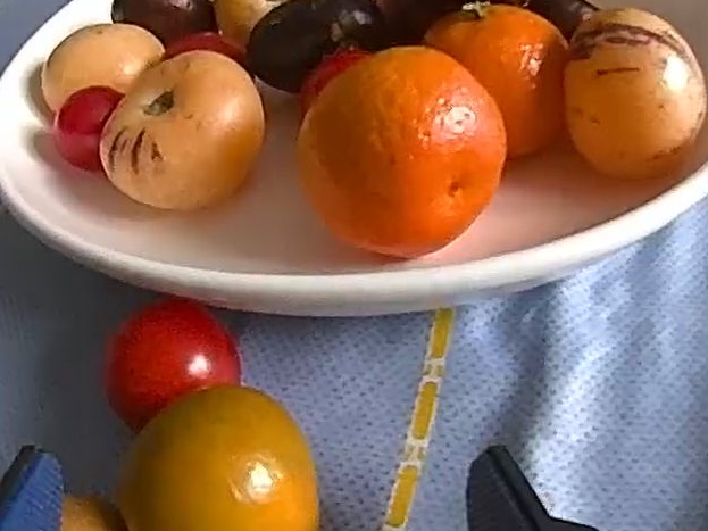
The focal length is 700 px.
If a person has spotted the red tomato near (167, 350), is looking rightward in the picture the right advice for finding the small orange fruit near (400, 146)?
Answer: Yes.
Suppose the red tomato near (167, 350) and a cup placed at the exact middle of the image trade positions. Which way does the cup travel, right or left?
Answer: Left.
